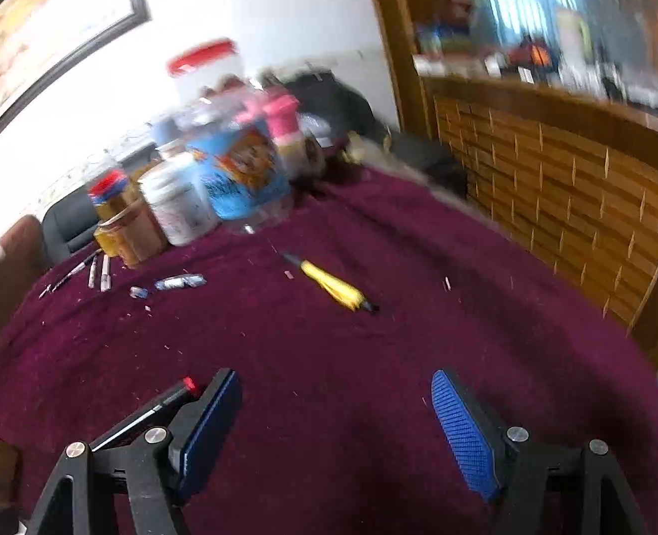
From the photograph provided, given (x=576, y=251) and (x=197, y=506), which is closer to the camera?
(x=197, y=506)

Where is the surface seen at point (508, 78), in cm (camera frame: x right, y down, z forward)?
(47.5, -52.2, 61.3)

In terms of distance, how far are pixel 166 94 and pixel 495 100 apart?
144.8 centimetres

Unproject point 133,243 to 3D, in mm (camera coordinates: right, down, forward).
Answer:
(-265, -37, 359)

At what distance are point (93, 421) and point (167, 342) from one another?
106 mm

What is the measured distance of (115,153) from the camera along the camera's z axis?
1280 millimetres

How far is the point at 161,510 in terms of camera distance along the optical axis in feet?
0.136

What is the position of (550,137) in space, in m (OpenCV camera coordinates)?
(0.537, -0.332, 0.563)

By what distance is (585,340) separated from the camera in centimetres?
13.0

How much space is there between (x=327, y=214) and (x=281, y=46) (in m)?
1.445

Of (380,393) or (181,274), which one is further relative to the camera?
(181,274)

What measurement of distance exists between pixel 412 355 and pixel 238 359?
12.2 centimetres

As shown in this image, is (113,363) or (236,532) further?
(113,363)

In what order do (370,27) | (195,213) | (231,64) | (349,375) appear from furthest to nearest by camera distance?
1. (370,27)
2. (195,213)
3. (231,64)
4. (349,375)

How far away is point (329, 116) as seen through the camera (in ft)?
4.181

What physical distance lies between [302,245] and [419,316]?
144mm

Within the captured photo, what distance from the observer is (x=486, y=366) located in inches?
6.24

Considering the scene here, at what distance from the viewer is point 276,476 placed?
5.40 inches

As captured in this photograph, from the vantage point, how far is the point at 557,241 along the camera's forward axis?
26.34 inches

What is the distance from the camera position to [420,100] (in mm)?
1252

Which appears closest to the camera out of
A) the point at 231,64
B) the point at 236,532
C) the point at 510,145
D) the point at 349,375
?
the point at 236,532

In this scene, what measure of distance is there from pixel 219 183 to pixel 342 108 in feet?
3.850

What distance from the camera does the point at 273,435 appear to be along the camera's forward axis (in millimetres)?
158
